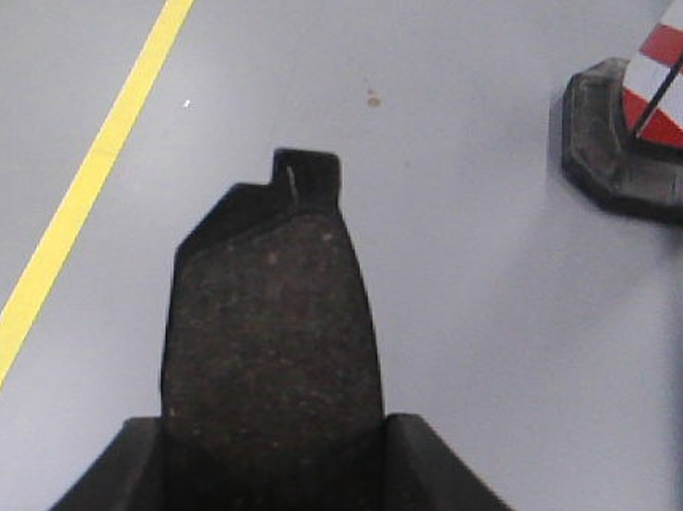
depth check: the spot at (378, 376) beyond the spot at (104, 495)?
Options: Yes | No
Yes
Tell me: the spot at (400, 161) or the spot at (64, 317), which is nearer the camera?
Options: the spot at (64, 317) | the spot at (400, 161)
the spot at (64, 317)
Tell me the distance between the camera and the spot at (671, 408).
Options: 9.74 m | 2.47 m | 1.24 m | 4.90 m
1.24 m
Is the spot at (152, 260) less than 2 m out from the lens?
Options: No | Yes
Yes
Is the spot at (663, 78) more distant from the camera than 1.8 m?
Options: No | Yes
No
